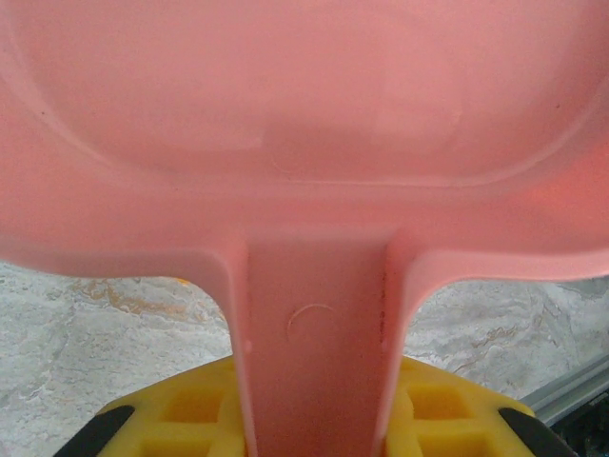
Report the depth value at point <155, 329>. 10 inches.
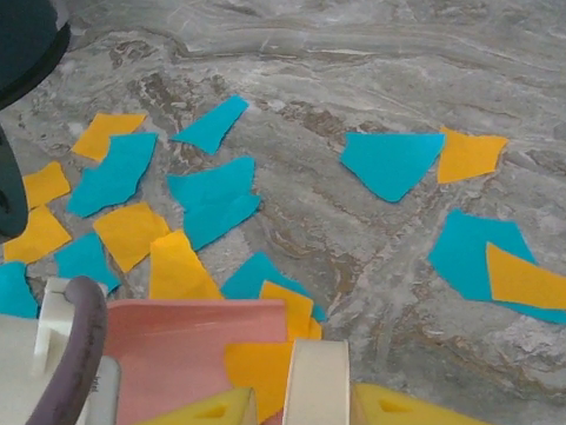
Report the depth value at point <45, 376>. 6 inches.
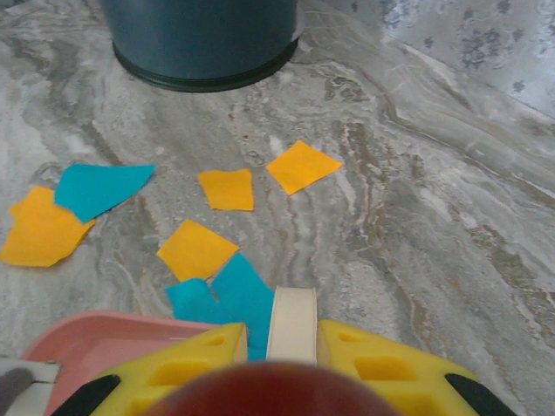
Report the depth value at the pink dustpan at pixel <112, 344>. 9 inches.
